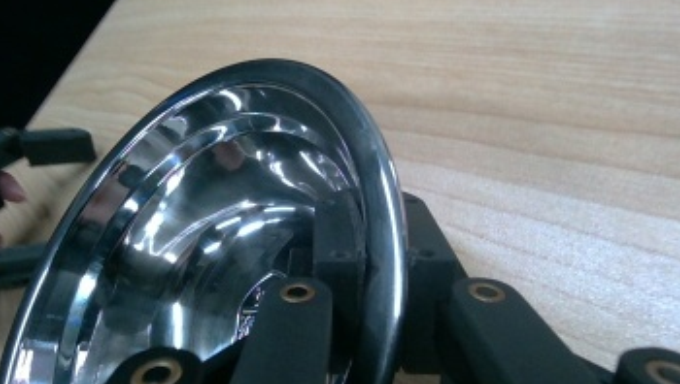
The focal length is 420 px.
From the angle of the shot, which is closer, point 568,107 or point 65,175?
point 568,107

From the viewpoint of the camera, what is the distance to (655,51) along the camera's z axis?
0.390 feet

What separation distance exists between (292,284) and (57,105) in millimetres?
430

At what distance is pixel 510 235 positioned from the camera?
11.6 centimetres

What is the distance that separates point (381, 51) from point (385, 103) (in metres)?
0.029

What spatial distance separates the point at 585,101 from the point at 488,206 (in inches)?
1.60

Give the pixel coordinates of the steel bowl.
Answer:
[210, 222]

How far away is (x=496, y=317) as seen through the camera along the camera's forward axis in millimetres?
66

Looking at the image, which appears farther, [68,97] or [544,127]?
[68,97]

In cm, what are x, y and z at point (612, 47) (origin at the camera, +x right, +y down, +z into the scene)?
(8.0, -4.2, 12.6)

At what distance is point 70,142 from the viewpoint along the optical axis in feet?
0.905

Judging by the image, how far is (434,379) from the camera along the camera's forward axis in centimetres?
10.8

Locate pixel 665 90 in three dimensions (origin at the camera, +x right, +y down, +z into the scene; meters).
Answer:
(0.085, -0.027, 0.112)

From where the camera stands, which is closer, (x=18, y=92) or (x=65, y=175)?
(x=65, y=175)

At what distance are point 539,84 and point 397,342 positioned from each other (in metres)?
0.099

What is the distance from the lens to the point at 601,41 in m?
0.128

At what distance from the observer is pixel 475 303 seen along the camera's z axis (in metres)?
0.069

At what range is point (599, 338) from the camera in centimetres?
9.5
